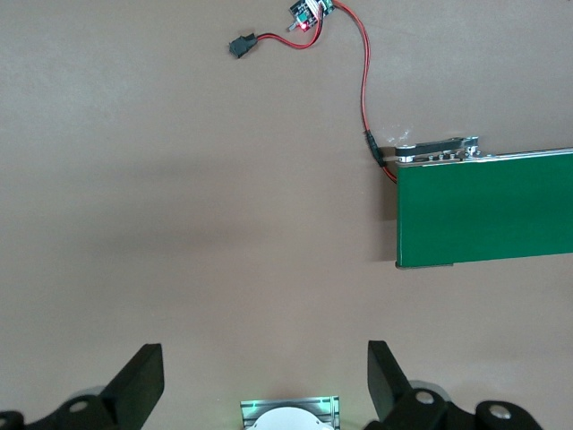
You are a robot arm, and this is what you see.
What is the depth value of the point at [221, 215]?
55.8 cm.
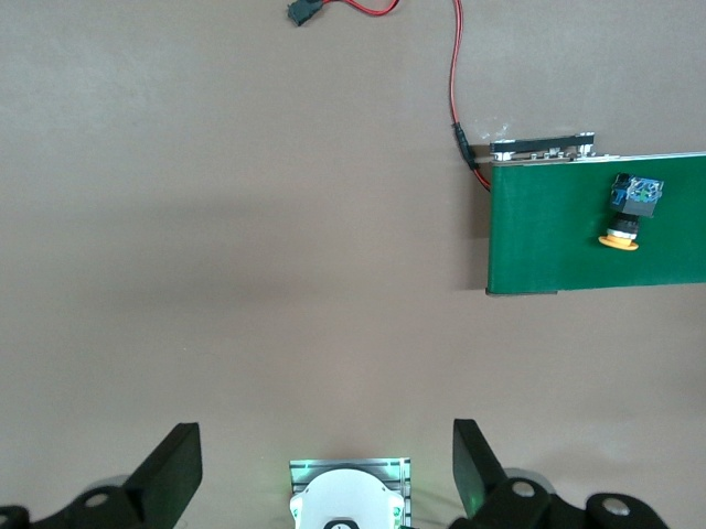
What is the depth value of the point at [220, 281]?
58.4 cm.
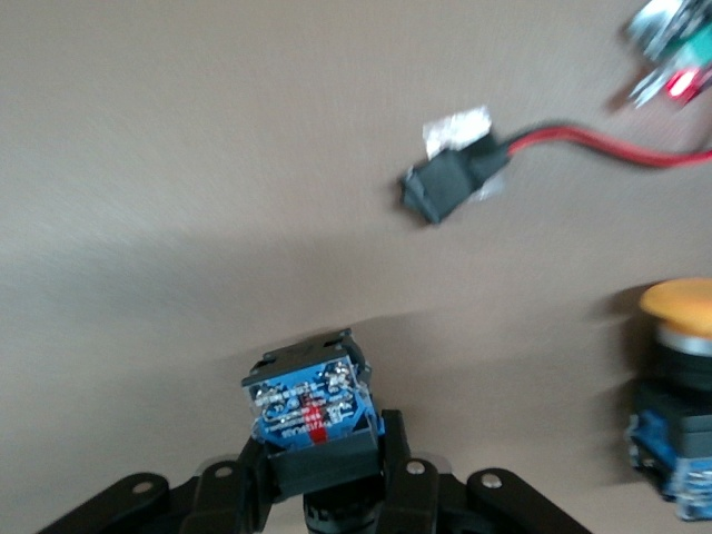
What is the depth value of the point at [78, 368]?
17.3 cm.
